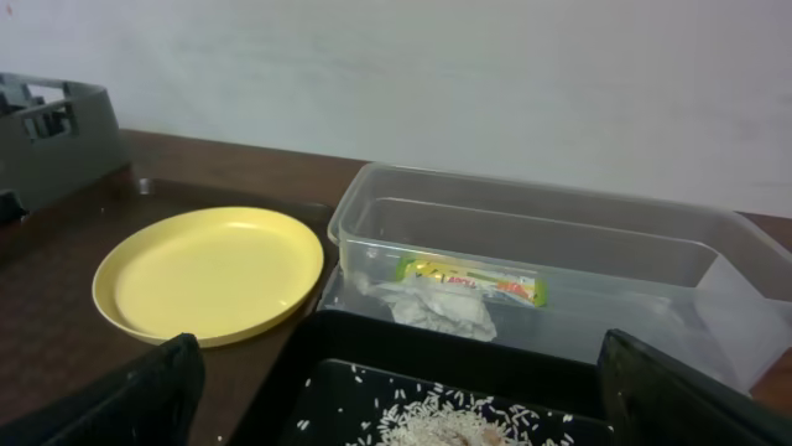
Is the black tray @ (334, 359) located on the left relative to the gripper in this image? True or false?

true

Tool tip moves 34 cm along its heading. Still short of the black tray @ (334, 359) afterwards? True or false?

false

